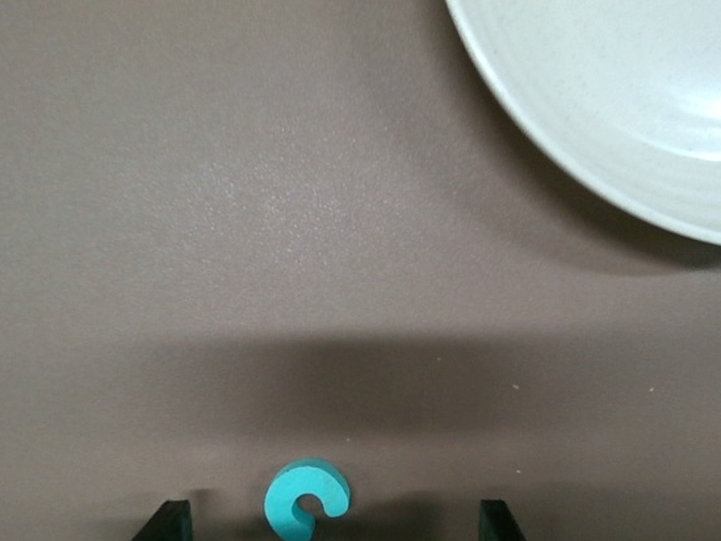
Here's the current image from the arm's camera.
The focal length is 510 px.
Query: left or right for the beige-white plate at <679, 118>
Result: Right
